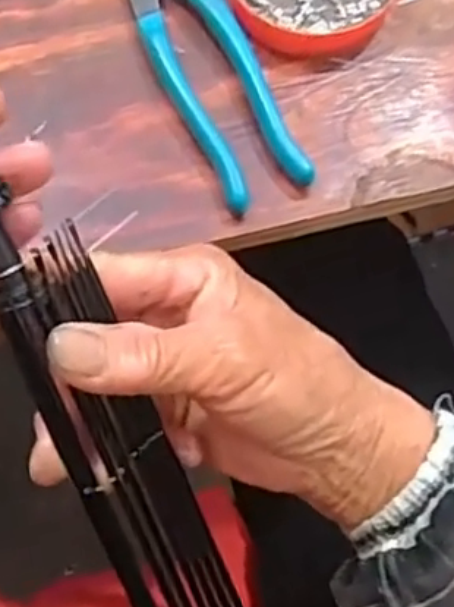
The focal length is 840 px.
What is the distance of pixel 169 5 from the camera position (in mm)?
383

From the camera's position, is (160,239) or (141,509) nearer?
(141,509)

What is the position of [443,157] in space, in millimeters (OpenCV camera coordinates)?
(94, -64, 369)

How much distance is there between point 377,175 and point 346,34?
0.234 ft

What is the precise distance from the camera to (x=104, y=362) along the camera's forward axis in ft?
0.85

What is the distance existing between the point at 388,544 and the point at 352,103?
0.626 ft

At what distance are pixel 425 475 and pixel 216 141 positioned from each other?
159mm

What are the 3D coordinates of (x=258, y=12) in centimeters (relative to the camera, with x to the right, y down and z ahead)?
(1.4, -13.3, 38.3)

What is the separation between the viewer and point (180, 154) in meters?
0.36

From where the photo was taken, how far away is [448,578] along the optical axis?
0.28 meters

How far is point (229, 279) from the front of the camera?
295 mm

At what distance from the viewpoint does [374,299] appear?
548 millimetres

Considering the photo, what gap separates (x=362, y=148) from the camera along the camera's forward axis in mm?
369

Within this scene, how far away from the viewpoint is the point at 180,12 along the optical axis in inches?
15.09

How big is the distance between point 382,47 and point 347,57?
0.060 feet

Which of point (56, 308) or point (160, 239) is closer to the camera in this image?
point (56, 308)

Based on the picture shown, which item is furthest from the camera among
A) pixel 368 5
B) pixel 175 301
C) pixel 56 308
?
pixel 368 5

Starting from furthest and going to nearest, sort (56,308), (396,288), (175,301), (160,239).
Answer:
1. (396,288)
2. (160,239)
3. (175,301)
4. (56,308)

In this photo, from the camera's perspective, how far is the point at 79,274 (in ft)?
0.89

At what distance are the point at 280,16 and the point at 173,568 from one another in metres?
0.24

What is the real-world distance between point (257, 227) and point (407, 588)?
151 millimetres

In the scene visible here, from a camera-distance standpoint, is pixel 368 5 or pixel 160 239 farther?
pixel 368 5

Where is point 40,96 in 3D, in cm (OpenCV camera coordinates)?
(-8.2, -9.1, 36.8)
